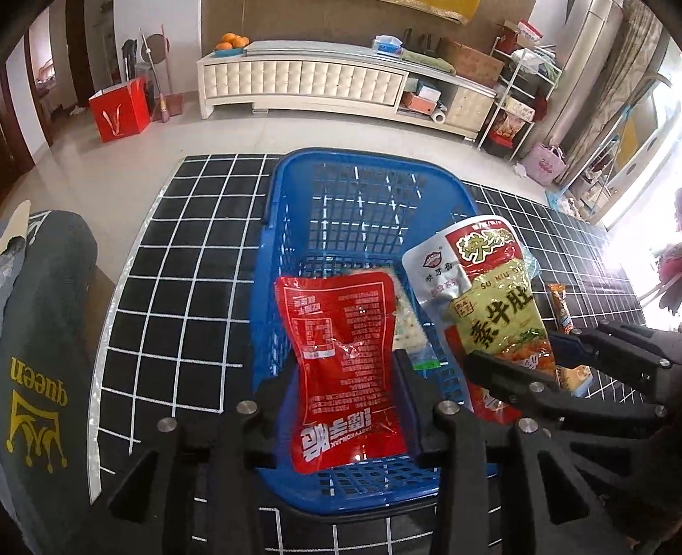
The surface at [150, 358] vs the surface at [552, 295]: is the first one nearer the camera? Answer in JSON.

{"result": true}

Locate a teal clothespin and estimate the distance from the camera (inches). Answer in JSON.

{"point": null, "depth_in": null}

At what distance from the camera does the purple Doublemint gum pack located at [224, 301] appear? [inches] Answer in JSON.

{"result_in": null}

